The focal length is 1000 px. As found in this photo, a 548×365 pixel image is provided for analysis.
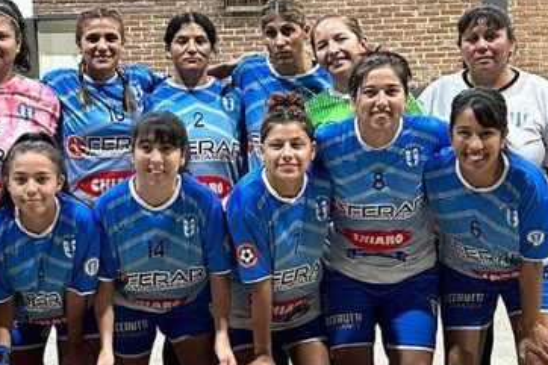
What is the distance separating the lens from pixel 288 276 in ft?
12.5

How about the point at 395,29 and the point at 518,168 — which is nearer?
the point at 518,168

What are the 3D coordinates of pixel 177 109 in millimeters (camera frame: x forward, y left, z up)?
(4300, 418, 315)

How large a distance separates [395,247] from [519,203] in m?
0.49

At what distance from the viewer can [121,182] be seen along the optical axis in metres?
3.76

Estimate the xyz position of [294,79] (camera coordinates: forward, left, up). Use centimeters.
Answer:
(437, -9, 45)

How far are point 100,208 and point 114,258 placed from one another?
0.20 metres

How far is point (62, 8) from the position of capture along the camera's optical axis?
44.2 ft

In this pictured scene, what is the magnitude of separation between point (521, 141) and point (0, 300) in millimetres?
2150

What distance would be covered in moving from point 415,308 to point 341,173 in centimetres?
61

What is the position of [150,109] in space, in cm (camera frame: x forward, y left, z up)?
(436, 54, 32)

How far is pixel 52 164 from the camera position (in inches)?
140

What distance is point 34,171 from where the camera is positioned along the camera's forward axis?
3510 millimetres

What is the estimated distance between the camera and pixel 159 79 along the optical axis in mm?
4655

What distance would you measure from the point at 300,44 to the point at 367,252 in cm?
100

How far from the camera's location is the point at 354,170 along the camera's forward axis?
3.79 metres

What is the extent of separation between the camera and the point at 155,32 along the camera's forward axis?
44.3 feet

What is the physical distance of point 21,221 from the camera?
142 inches

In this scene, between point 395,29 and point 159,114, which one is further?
point 395,29

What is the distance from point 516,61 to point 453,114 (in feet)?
35.7
